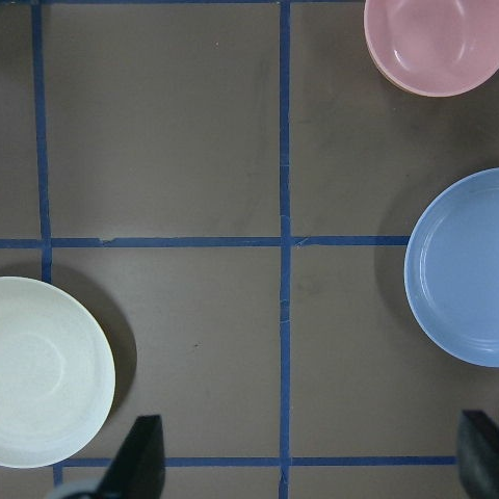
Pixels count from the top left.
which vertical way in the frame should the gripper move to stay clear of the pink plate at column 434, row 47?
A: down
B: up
A

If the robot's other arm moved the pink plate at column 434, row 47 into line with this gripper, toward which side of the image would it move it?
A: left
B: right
A

